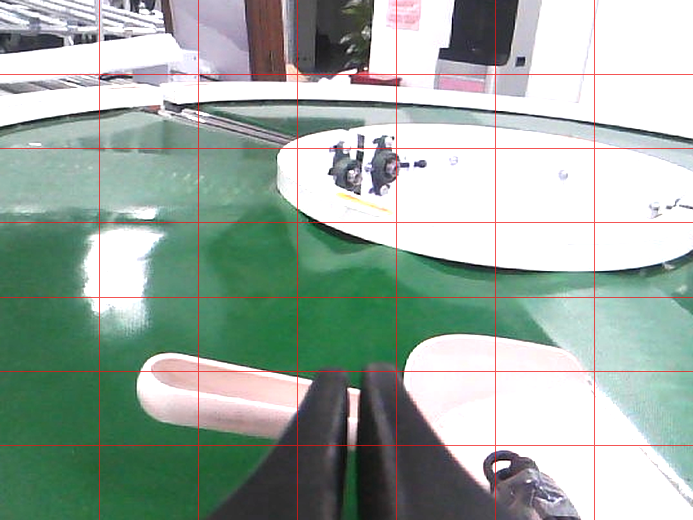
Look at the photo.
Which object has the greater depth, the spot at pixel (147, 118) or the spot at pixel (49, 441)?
spot at pixel (147, 118)
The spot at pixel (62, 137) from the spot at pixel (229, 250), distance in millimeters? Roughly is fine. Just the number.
554
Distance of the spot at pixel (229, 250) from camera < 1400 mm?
Yes
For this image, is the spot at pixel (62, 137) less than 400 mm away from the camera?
No
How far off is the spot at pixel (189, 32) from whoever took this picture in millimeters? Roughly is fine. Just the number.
2166
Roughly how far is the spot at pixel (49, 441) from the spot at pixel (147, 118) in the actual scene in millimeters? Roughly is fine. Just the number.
985
